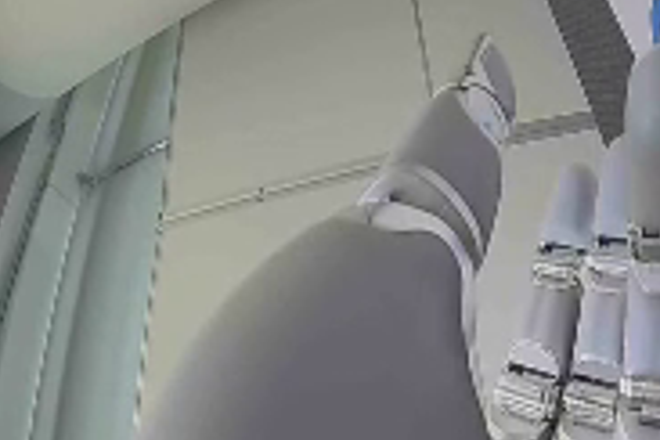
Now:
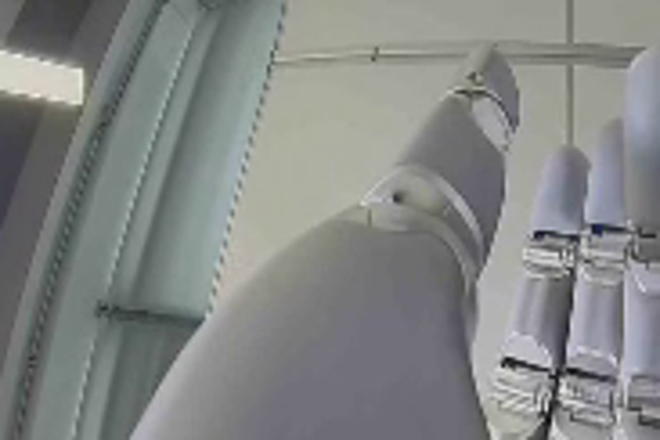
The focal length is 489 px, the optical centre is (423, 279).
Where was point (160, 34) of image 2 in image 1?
[45, 218]
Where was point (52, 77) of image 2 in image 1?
out of view
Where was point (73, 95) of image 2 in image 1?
out of view
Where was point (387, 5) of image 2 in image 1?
[263, 150]
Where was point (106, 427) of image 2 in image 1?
out of view
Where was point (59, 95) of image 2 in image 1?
out of view
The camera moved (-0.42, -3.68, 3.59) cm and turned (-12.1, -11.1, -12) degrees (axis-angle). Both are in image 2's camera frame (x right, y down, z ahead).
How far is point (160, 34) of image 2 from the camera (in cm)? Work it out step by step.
Same point in image 1: (45, 218)
Lens distortion: too large to triangulate
Depth by eye ≈ 196.1 cm
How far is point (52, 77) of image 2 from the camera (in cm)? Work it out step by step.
Same point in image 1: out of view, so can't triangulate
Depth by eye ≈ 127.1 cm
